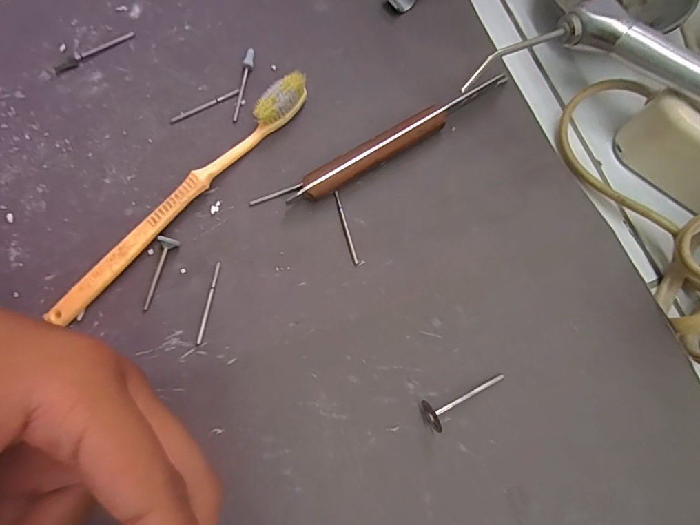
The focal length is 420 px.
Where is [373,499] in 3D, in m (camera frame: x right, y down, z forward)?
(0.011, 0.110, 0.194)

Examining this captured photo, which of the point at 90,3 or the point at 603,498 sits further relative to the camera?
the point at 90,3

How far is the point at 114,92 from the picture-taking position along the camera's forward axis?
0.254 metres

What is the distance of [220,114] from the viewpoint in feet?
0.819

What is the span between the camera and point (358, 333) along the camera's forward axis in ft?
0.691

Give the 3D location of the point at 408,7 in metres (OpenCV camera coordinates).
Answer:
(0.038, -0.164, 0.268)

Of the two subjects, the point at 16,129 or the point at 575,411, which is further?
the point at 16,129

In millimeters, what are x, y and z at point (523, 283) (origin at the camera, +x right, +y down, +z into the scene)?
(91, 11, 218)

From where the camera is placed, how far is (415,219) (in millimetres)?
230

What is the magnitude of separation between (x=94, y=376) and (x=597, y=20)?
261 mm

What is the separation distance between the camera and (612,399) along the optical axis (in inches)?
7.99

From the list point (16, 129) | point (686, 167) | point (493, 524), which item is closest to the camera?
point (493, 524)

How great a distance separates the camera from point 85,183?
9.30 inches

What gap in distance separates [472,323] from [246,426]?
0.124 meters

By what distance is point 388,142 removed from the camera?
22.7 cm

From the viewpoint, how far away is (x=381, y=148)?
22.6 cm

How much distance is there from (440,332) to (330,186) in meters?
0.097

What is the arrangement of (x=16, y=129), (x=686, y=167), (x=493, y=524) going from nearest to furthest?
(x=493, y=524)
(x=686, y=167)
(x=16, y=129)

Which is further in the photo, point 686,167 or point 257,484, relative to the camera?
point 686,167

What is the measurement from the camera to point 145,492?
106 millimetres

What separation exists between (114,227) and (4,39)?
0.515ft

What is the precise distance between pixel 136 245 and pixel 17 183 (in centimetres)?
8.8

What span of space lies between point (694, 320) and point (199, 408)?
23.8 centimetres
